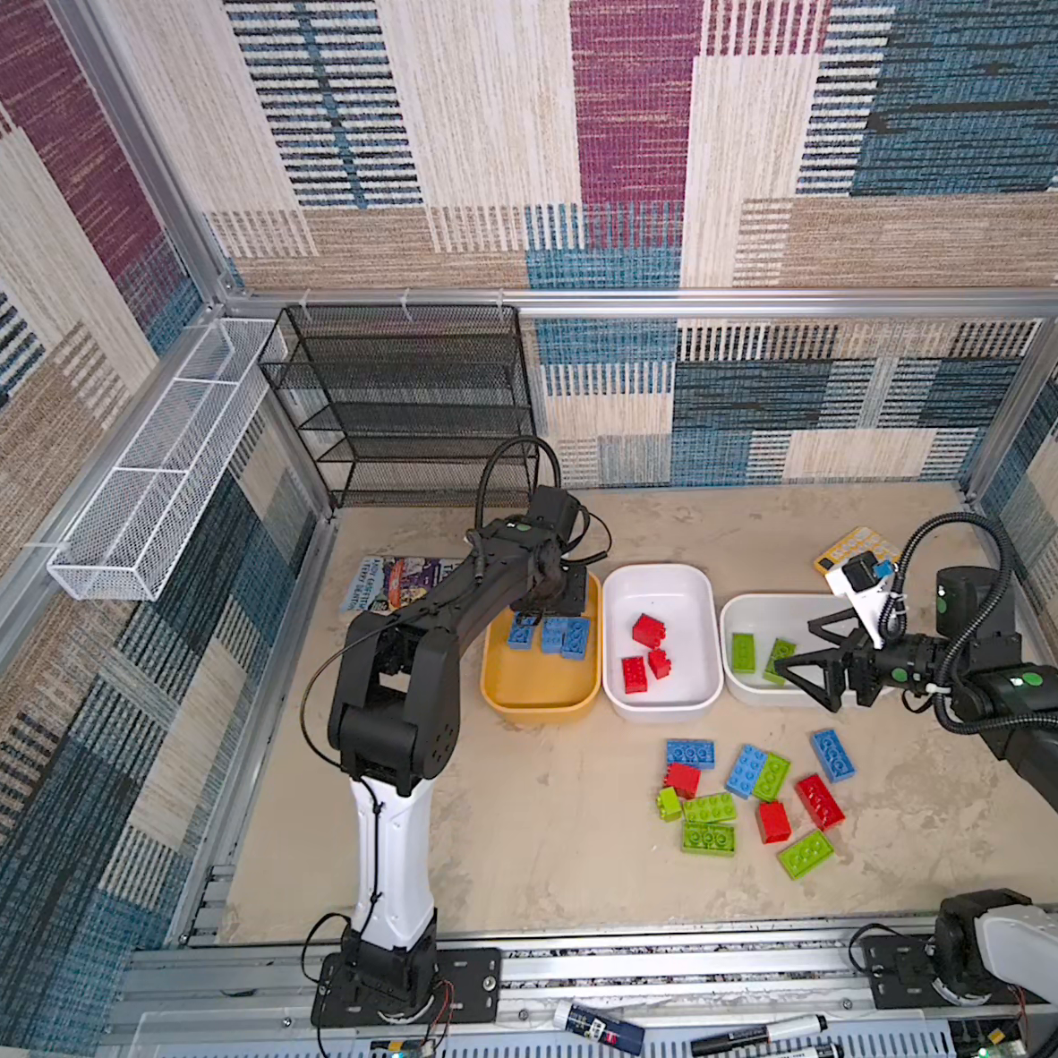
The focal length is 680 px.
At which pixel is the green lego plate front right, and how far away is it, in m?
(808, 853), 0.830 m
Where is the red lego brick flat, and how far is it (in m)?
(635, 669), 0.979 m
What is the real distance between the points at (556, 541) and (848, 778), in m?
0.497
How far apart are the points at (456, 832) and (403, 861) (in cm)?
26.3
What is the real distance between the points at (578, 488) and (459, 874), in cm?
68.7
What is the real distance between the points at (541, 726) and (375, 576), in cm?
37.7
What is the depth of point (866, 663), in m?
0.675
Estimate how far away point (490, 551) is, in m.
0.695
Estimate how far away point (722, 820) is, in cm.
85.9
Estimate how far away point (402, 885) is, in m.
0.609
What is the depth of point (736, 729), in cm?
94.6
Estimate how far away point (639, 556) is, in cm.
115.4
